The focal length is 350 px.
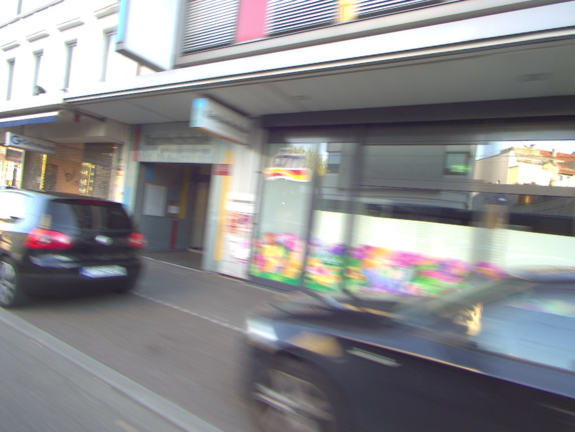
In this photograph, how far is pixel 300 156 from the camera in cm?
702

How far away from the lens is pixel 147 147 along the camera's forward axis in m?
9.55

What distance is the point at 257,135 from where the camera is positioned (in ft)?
25.0

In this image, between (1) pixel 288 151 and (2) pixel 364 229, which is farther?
(1) pixel 288 151

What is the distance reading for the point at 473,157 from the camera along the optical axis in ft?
21.6

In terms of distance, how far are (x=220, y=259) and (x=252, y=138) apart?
2648mm

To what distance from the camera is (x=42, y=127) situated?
11.4 meters

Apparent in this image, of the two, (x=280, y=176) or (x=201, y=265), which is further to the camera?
(x=201, y=265)

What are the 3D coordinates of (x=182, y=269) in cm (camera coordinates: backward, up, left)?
(-843, -121, 251)

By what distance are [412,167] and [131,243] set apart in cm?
619

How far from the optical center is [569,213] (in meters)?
8.59

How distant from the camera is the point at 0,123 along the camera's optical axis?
10.9 metres

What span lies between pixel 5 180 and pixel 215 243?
1174 centimetres

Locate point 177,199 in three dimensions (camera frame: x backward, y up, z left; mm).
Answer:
(-10916, 494, 3366)

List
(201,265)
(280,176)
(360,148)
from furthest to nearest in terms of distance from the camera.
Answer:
(201,265) > (280,176) > (360,148)

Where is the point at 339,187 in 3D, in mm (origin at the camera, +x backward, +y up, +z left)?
(-7674, 592, -1129)

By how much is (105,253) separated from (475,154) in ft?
20.5

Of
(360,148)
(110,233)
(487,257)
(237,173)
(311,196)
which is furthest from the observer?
(237,173)

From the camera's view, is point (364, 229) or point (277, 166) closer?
point (364, 229)

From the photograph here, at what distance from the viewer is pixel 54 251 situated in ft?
14.2

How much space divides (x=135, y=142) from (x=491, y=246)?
883cm

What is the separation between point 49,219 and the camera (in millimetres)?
4433

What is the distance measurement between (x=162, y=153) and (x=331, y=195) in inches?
183
